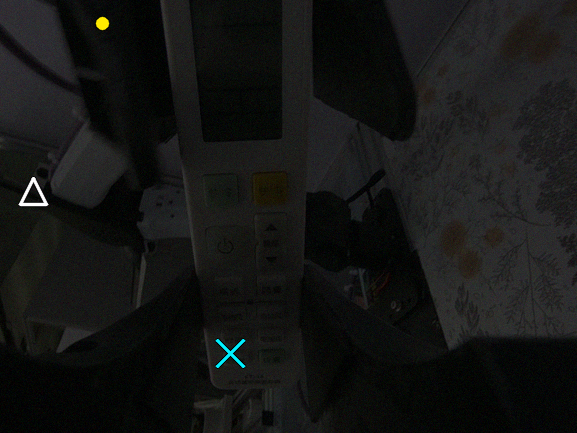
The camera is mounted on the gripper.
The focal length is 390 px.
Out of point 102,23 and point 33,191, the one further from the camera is point 33,191.
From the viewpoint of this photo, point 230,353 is 142 mm away.
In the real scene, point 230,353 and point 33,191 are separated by 720 mm, point to point.
